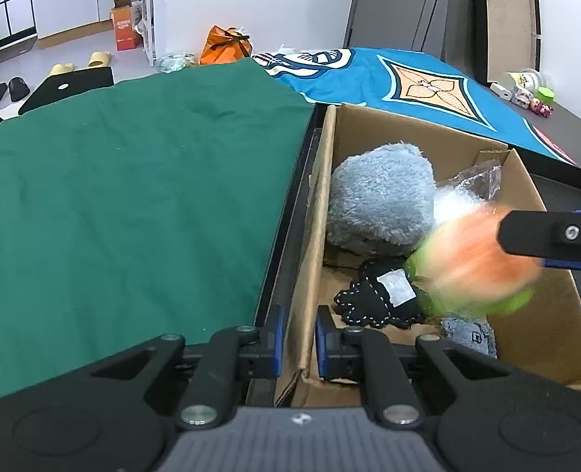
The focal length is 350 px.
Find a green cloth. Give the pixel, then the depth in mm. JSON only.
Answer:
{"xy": [110, 200], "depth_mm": 287}

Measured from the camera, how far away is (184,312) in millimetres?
226

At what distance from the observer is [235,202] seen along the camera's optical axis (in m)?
0.30

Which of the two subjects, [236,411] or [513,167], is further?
[513,167]

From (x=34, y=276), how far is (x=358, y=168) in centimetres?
26.5

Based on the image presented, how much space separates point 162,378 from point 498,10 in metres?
0.98

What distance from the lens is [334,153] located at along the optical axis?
257 mm

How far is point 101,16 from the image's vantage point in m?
1.71

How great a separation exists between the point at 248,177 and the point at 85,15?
7.718 ft

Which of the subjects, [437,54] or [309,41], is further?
[309,41]

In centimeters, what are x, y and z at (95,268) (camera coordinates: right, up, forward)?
(-15.3, -2.6, 24.0)

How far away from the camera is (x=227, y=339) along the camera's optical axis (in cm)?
9.5

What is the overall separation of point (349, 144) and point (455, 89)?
401 mm

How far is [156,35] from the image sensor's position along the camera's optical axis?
1218 mm

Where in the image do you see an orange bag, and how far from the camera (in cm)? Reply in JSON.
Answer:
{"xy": [226, 47], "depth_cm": 114.0}

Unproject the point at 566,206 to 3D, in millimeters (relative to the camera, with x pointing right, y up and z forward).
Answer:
(351, 36, 336)

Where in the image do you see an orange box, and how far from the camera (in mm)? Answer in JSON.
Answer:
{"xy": [127, 26], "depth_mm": 1460}

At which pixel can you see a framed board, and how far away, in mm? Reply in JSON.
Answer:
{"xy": [507, 5], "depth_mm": 626}

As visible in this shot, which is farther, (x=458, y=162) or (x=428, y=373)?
(x=458, y=162)

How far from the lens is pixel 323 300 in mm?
229

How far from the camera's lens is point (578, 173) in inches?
13.54
